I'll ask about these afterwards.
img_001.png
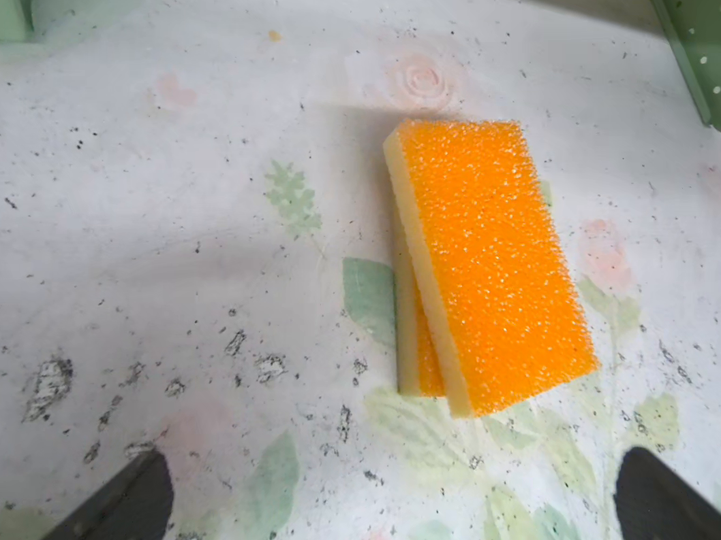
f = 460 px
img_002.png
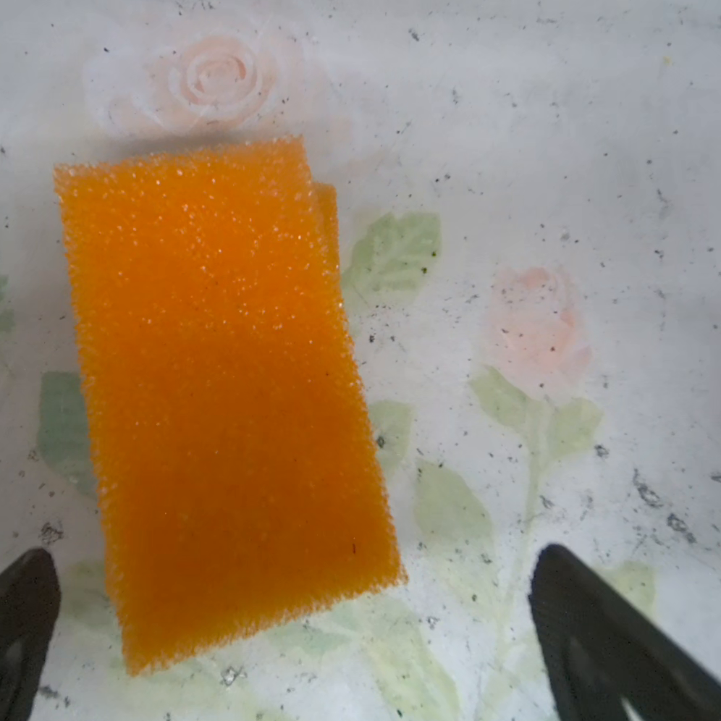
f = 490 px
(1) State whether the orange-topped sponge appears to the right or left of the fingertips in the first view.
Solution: right
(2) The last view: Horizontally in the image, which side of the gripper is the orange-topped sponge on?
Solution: left
